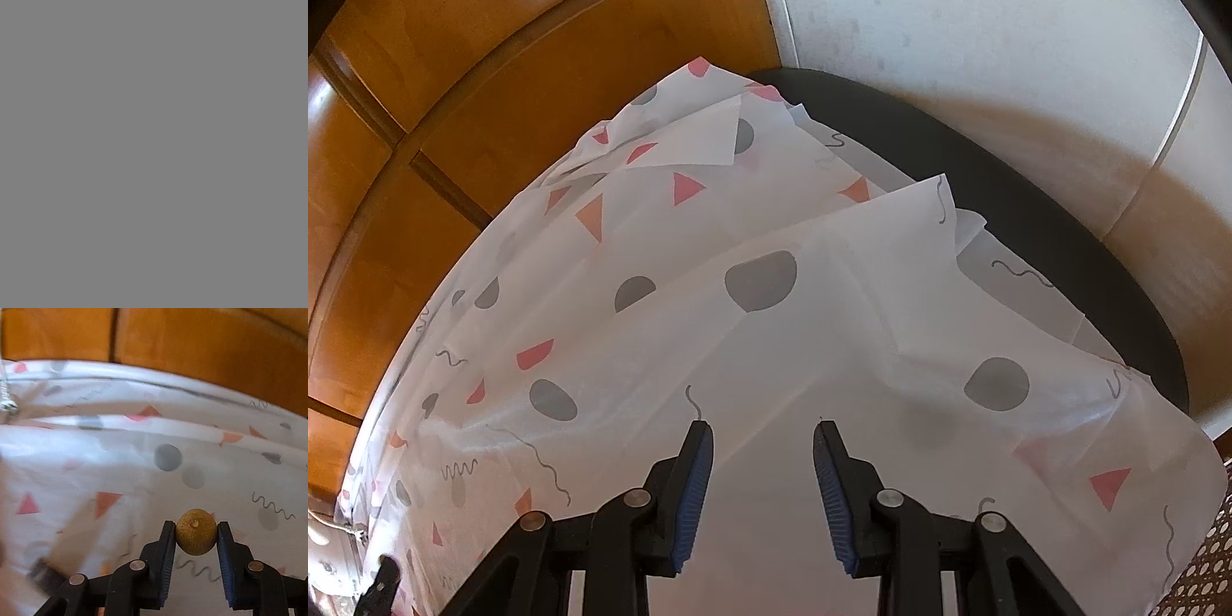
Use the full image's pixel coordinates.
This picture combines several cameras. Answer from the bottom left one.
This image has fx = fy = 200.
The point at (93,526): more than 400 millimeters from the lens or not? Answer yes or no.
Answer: No
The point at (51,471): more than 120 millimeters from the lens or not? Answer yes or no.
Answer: Yes
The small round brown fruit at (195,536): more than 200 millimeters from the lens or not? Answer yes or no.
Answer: No
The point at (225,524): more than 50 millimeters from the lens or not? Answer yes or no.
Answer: Yes
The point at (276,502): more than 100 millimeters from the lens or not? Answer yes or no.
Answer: Yes
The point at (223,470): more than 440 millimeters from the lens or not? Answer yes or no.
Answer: No
